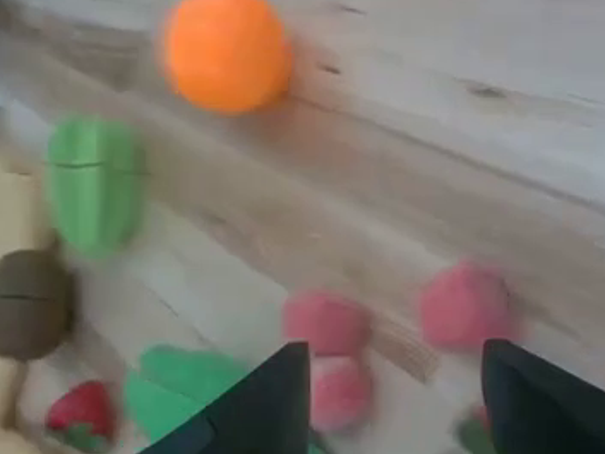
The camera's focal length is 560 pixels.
If the red strawberry at column 81, row 418 were nudged toward the picture's centre line, which way would it travel, left or right?

right

Rotating the image by a full turn, which half holds the red strawberry at column 81, row 418, left or right?

left

